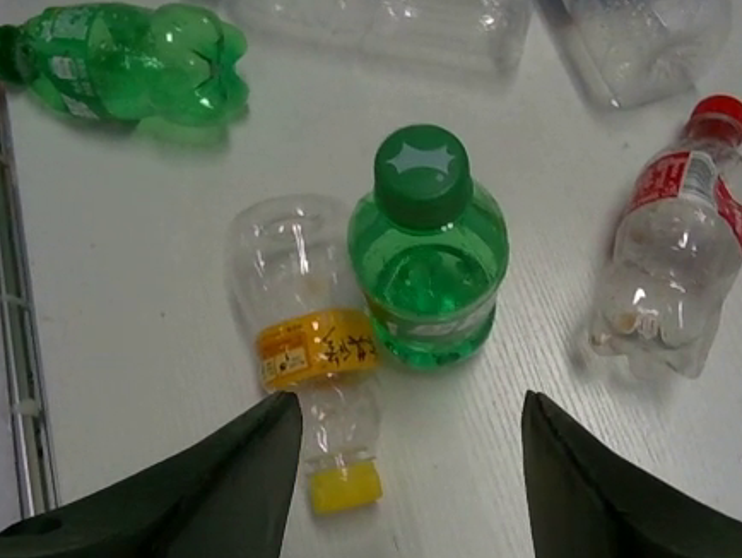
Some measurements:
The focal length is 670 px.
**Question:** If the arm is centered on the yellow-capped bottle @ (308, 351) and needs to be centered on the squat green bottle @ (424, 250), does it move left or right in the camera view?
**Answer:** Right.

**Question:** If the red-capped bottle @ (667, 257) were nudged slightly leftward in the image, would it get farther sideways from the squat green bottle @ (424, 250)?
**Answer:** No.

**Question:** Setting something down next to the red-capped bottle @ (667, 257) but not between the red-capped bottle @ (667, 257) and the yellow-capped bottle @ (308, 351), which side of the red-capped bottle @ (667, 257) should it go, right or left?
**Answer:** Right.

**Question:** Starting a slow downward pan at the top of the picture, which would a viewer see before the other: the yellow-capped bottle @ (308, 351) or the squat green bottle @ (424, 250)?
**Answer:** The squat green bottle.

